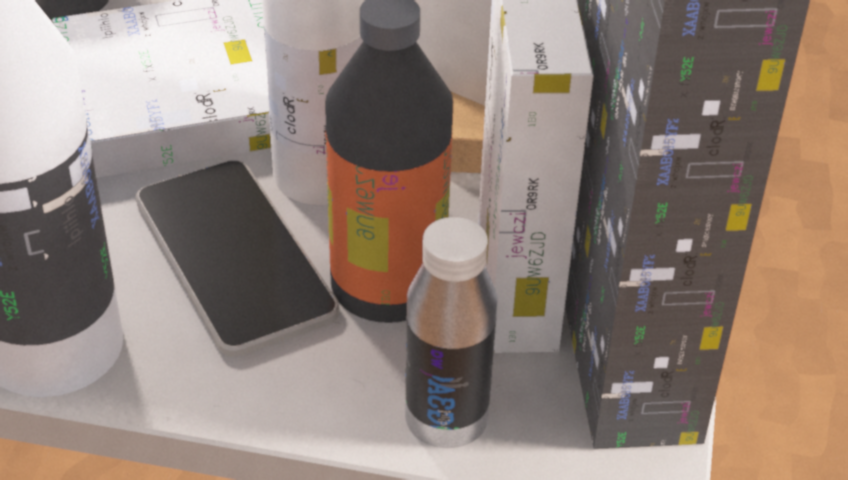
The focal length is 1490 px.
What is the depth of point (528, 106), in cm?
69.9
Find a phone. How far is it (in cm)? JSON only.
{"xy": [236, 258], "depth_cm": 85.5}
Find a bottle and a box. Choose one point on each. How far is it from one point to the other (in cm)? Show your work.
Bottle: at (450, 336), depth ~ 71.1 cm
Box: at (533, 164), depth ~ 72.4 cm
Gap in the image plane ~ 9.2 cm
Depth gap = 72.4 - 71.1 = 1.3 cm
Total distance = sqrt(gap in the image plane**2 + depth gap**2) = sqrt(9.2**2 + 1.3**2) = 9.3 cm
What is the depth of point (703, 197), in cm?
65.3
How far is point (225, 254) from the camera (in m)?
0.858
